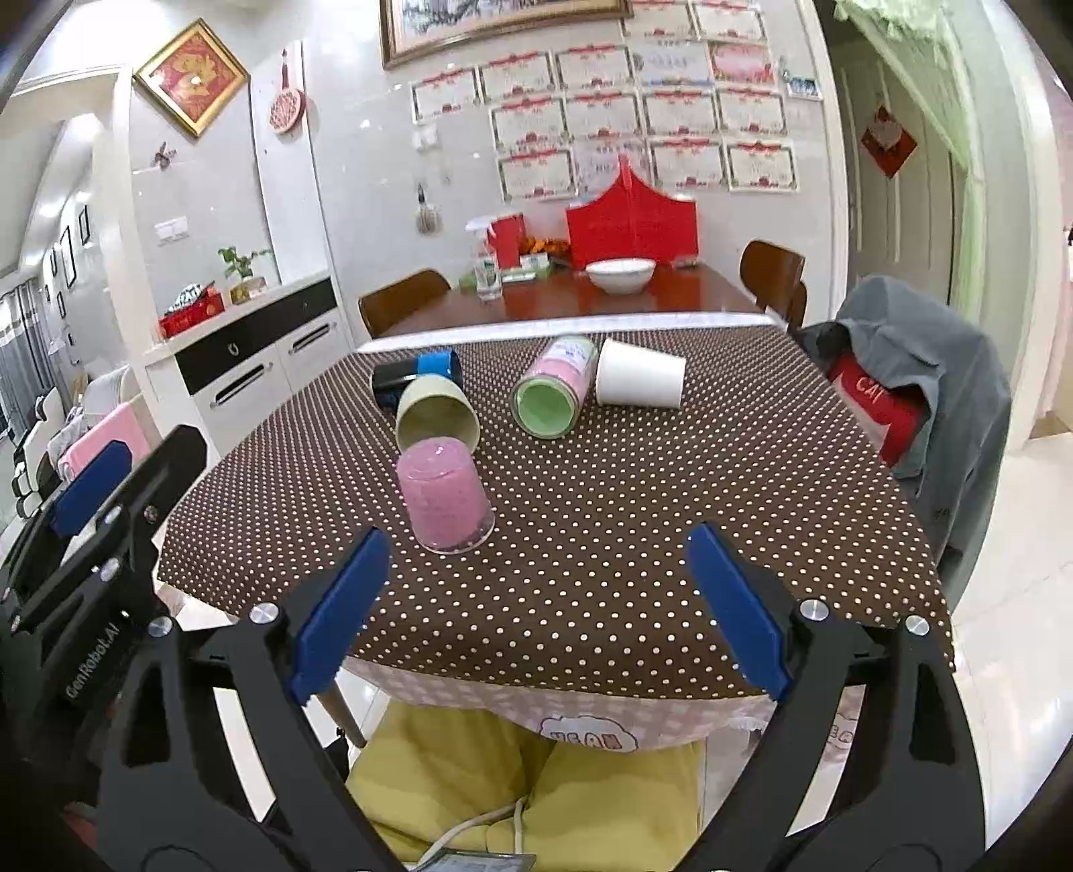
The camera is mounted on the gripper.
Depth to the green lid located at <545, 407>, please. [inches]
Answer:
around 16.0 inches
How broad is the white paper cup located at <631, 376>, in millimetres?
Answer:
around 60 millimetres
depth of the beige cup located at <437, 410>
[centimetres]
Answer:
around 42.0 centimetres
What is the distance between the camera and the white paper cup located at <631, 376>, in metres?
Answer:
around 0.410 metres
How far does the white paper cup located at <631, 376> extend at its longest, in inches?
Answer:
around 3.5 inches
